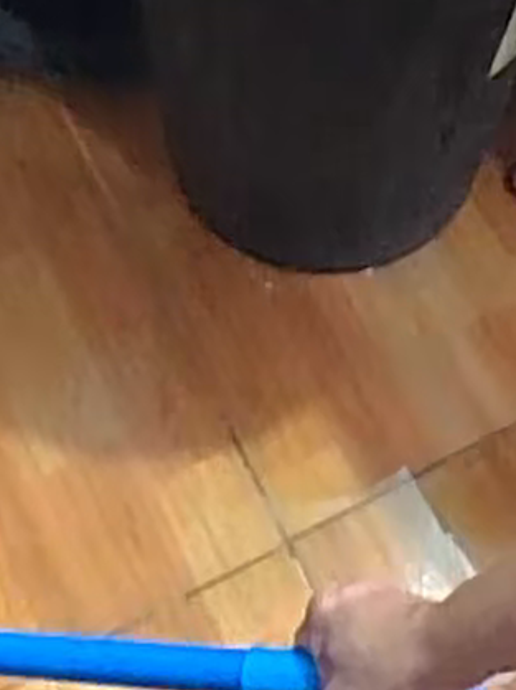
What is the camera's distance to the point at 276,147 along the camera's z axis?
3.426 ft

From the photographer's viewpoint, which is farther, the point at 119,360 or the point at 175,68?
the point at 119,360

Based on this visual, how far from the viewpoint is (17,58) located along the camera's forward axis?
122.7cm

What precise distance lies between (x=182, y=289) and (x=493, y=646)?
65.7 cm

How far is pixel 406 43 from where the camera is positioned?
0.929 metres

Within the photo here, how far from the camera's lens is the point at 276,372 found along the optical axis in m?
1.153

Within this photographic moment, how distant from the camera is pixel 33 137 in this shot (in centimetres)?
123.2

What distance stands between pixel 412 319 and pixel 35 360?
1.143 ft

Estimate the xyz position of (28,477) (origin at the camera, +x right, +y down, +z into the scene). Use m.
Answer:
(-0.191, 0.109, 1.092)

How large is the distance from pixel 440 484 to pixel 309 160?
0.299 meters

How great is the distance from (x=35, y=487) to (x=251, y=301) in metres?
0.259

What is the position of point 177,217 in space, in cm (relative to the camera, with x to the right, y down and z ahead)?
(-7.7, -12.4, 121.4)

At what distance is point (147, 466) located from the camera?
111.0 cm

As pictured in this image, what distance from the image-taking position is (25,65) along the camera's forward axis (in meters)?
1.234

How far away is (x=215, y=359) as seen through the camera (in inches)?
45.53

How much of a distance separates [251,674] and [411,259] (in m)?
0.579

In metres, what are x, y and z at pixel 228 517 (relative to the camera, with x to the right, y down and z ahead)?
(-0.024, 0.142, 1.085)

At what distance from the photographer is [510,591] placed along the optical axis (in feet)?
1.852

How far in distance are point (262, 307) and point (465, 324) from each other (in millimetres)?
193
